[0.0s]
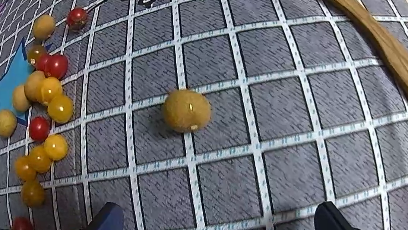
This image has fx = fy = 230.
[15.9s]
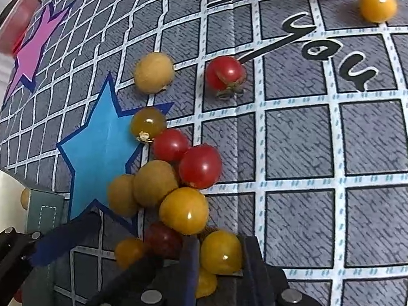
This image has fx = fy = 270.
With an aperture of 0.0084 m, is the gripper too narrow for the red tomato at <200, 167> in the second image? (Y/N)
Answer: Y
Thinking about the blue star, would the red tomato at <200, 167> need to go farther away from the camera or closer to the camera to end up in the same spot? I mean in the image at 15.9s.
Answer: farther
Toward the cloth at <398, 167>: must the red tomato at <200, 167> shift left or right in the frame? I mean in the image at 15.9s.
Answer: right
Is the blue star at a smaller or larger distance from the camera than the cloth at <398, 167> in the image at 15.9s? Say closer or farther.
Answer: farther
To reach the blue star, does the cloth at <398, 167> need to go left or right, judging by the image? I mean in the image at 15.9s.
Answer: left
